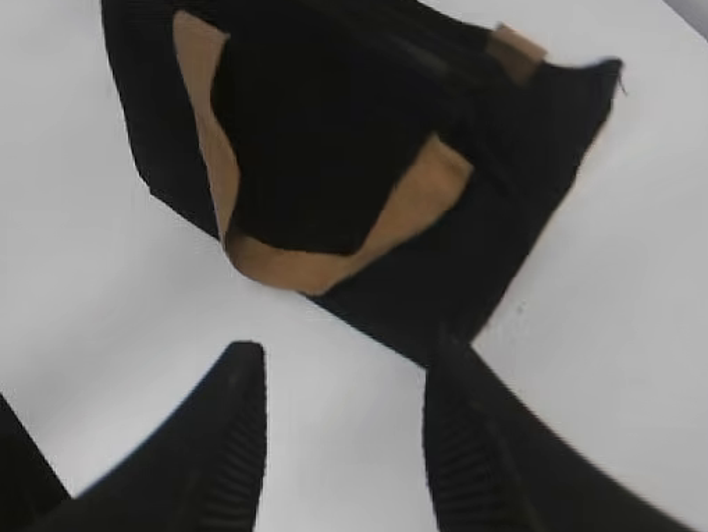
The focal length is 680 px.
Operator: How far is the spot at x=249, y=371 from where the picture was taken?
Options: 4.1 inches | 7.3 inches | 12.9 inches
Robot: 4.1 inches
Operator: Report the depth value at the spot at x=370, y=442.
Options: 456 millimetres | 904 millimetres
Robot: 456 millimetres
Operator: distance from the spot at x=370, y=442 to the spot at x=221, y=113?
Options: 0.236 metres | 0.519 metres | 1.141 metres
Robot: 0.236 metres
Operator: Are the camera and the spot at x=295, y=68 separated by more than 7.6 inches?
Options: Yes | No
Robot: Yes
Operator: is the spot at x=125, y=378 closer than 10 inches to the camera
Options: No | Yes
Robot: No
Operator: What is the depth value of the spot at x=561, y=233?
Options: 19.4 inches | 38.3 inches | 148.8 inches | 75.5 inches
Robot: 19.4 inches
